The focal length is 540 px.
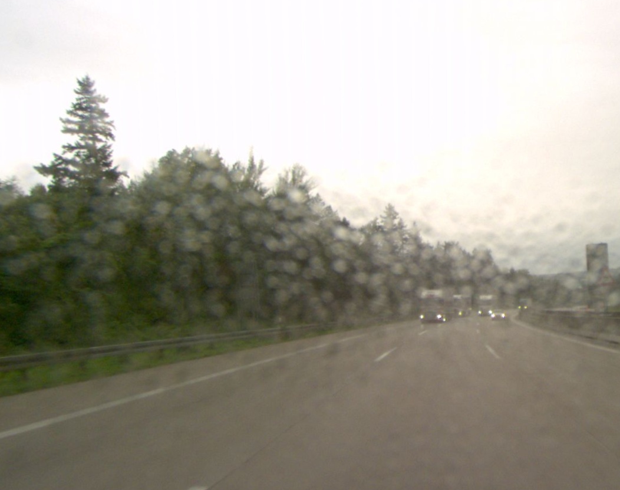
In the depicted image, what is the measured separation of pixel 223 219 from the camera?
142 ft

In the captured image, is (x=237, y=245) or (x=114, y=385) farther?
(x=237, y=245)

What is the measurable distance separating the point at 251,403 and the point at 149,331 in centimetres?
1829

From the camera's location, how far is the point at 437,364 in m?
15.4

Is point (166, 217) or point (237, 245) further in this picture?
point (237, 245)

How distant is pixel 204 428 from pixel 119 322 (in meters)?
20.9

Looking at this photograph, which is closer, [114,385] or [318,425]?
[318,425]

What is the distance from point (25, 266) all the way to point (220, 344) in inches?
335

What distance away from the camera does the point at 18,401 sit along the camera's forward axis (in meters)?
12.8

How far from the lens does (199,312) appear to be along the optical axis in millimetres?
32529

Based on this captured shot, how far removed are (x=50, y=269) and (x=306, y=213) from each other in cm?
2779

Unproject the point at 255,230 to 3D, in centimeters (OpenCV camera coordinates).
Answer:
(-353, -88, 4313)

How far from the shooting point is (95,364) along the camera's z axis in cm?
1946

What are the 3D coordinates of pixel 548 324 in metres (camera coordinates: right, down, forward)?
(17.08, 5.52, 35.22)

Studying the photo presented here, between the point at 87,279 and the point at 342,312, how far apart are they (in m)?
33.7

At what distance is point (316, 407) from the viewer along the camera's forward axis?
9393mm

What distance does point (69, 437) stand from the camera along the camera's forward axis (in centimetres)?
853

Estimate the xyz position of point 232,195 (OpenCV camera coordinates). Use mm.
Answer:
(-5560, -3787, 47268)

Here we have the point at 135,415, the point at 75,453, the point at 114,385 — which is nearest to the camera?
the point at 75,453

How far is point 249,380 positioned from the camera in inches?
548

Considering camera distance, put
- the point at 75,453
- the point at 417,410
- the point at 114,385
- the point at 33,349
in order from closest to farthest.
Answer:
1. the point at 75,453
2. the point at 417,410
3. the point at 114,385
4. the point at 33,349

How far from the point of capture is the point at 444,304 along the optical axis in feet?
204

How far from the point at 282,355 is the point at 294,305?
28.7 meters
